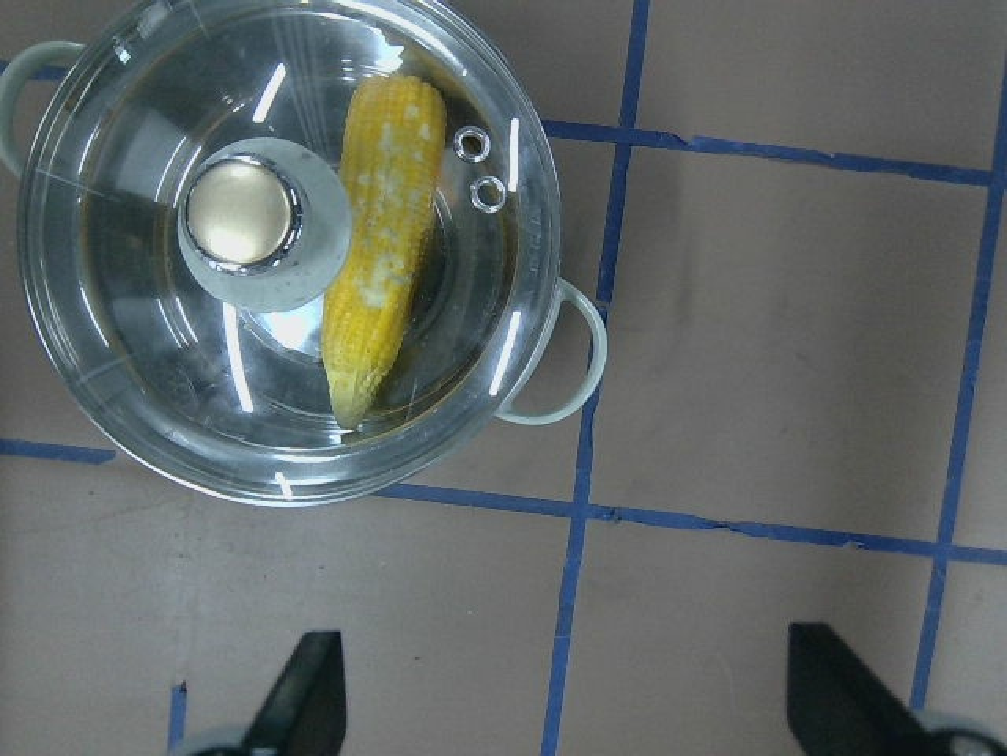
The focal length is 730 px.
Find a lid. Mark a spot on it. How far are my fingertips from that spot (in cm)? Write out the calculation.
Where the fingertips would meet: at (560, 641), depth ≈ 16.0 cm
Lid: at (186, 219), depth ≈ 27.1 cm
Ahead = object depth − fingertip depth = 27.1 − 16.0 = 11.1 cm
Right of the fingertips ≈ -13.1 cm
Down from the fingertips ≈ -11.6 cm
Total distance = √(ahead² + right² + down²) = √(11.1² + (-13.1)² + (-11.6)²) = 20.7 cm
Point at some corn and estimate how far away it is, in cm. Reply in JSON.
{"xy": [394, 140], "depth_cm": 36.2}
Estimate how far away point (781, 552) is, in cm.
47.2
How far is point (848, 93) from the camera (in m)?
0.45
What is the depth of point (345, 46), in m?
0.36
